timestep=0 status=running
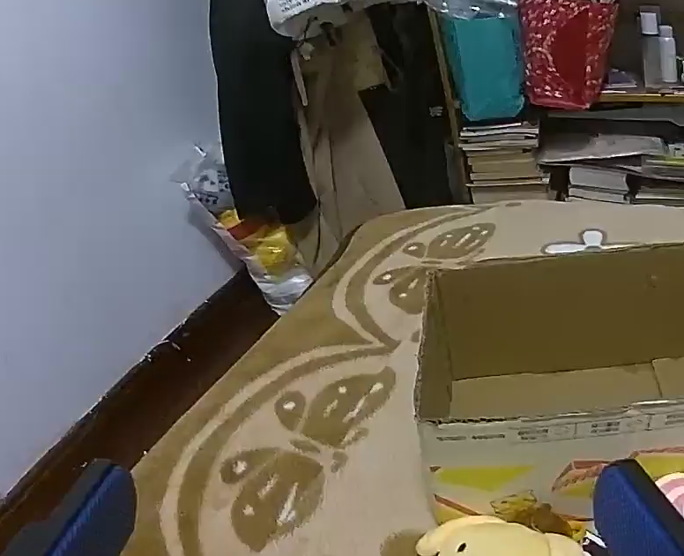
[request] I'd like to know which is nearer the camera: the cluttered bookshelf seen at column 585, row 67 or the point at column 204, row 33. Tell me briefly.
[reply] The cluttered bookshelf seen at column 585, row 67, it seems.
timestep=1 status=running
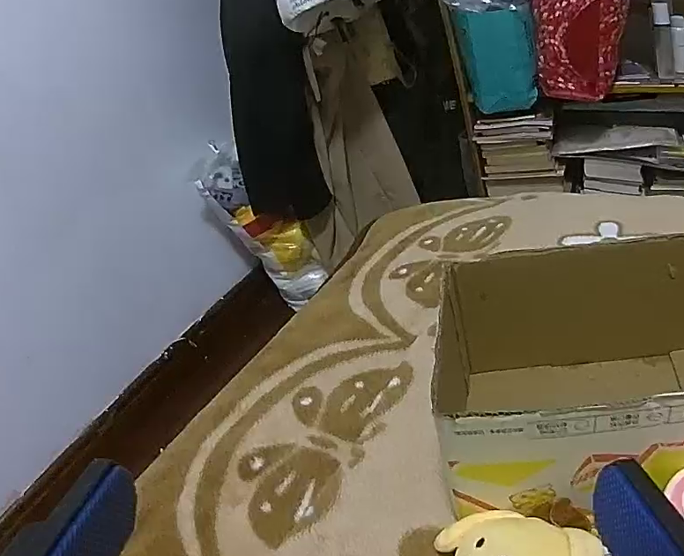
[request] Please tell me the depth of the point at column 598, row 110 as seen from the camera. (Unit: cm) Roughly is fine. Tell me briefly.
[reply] Looks like 116 cm.
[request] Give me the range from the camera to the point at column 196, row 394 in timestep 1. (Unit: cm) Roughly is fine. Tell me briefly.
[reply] Looks like 133 cm.
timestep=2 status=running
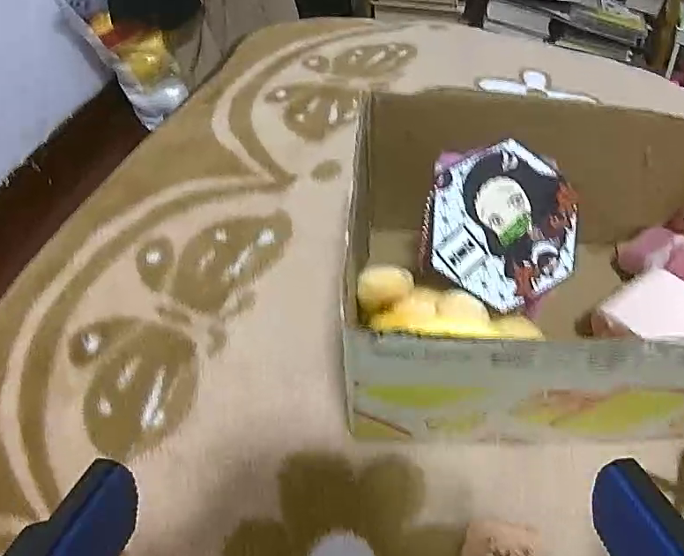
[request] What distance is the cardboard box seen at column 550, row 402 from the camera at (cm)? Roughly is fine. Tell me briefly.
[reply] Roughly 22 cm.
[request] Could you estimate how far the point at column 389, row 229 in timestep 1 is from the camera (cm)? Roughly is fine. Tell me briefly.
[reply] 77 cm from the camera.
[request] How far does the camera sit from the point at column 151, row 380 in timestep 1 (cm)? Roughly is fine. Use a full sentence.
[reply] The camera is 127 cm from the point at column 151, row 380 in timestep 1.
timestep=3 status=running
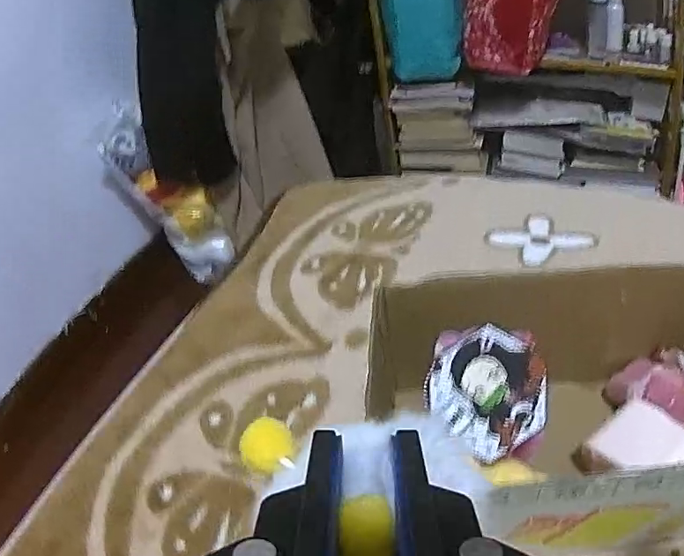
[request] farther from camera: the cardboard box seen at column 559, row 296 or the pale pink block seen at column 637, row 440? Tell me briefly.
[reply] The cardboard box is further.
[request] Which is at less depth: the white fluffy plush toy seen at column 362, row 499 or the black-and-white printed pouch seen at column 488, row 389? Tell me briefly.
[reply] The white fluffy plush toy sits closer.
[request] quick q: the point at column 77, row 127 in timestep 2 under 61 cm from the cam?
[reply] no
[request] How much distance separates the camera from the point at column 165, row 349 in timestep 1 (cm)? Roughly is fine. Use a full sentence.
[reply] The point at column 165, row 349 in timestep 1 sits about 132 cm away.
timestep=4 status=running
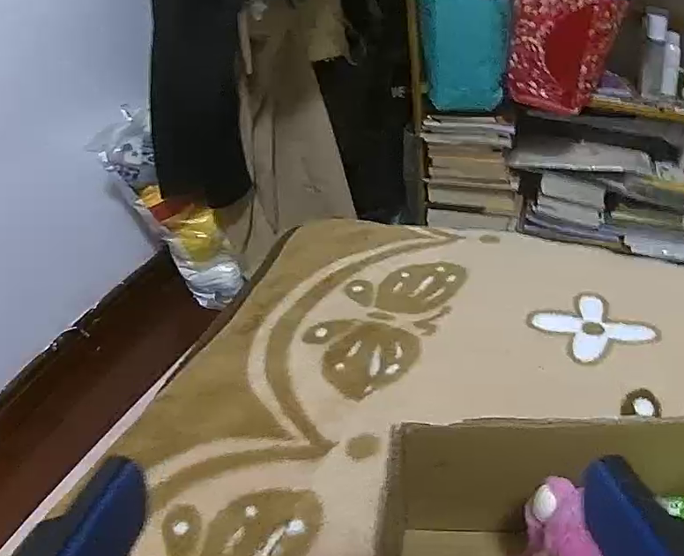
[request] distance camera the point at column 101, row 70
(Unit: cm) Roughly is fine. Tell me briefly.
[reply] It's about 104 cm away.
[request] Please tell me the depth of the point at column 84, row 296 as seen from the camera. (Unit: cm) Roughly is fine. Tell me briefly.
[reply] About 116 cm.
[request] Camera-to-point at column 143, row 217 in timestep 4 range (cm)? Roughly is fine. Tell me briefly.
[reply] 126 cm from the camera.
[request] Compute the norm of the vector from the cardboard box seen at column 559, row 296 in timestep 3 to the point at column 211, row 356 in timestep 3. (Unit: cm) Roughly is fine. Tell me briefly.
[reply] Around 32 cm, point to point.
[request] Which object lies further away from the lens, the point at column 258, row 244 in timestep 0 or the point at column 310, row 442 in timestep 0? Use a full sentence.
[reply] The point at column 258, row 244 in timestep 0 lies farther out.
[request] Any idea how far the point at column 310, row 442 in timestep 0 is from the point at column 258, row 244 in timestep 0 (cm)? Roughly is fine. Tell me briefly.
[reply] Estimated: 95 cm.
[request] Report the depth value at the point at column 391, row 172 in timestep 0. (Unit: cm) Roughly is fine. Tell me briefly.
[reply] It's about 132 cm away.
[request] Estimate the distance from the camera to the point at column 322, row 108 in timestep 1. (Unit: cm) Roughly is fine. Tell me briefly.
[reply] 122 cm.
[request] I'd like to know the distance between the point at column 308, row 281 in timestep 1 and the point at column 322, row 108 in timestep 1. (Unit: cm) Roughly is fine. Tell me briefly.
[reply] 45 cm or so.
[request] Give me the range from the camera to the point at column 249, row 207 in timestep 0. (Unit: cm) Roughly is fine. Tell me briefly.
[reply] 128 cm.
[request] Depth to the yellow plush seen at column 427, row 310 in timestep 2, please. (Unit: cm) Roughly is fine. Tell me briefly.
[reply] It's about 22 cm away.
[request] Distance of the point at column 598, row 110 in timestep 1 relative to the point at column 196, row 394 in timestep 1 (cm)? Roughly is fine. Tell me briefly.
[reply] roughly 122 cm
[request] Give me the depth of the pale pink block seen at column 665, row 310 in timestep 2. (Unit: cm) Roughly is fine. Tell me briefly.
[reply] Somewhere near 25 cm.
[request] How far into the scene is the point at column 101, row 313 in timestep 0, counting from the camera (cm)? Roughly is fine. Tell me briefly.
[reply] It's roughly 119 cm from the lens.
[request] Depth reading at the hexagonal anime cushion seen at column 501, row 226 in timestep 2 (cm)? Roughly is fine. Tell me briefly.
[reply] Roughly 21 cm from the viewpoint.
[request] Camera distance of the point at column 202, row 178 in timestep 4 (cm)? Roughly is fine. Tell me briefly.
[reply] Close to 107 cm.
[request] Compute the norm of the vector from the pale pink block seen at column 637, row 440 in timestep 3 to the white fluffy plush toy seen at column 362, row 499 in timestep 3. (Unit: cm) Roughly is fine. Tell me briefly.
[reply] Just about 26 cm.
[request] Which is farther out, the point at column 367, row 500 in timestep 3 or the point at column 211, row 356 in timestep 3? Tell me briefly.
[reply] The point at column 211, row 356 in timestep 3.
